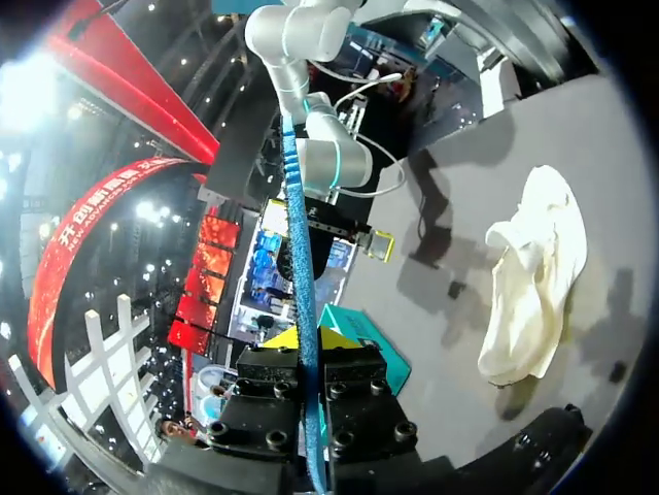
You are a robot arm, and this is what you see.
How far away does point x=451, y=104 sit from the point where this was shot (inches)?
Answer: 63.4 inches, roughly.
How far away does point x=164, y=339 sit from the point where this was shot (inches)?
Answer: 202.1 inches, roughly.
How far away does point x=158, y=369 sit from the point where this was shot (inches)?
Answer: 183.6 inches, roughly.
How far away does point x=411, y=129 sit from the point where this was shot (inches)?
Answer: 98.7 inches, roughly.
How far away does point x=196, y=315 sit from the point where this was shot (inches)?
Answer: 217.9 inches, roughly.
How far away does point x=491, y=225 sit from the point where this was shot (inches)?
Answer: 12.1 inches, roughly.
